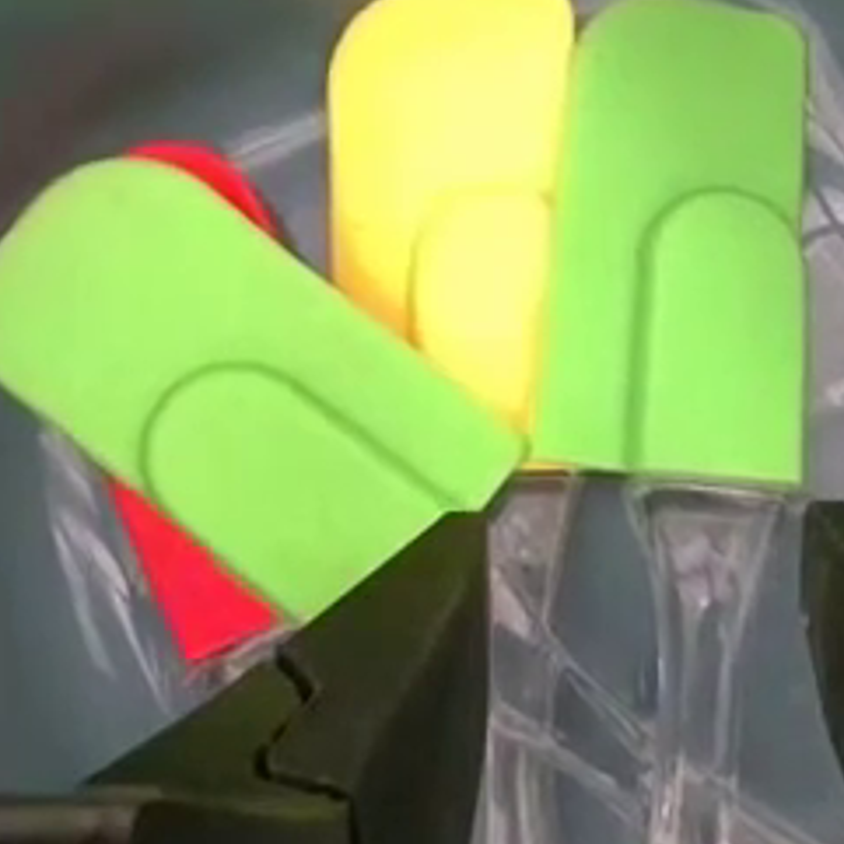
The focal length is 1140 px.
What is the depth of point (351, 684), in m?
0.070
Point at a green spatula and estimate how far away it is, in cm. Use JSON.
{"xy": [176, 341], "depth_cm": 12.0}
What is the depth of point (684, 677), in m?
0.135
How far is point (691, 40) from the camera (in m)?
0.137
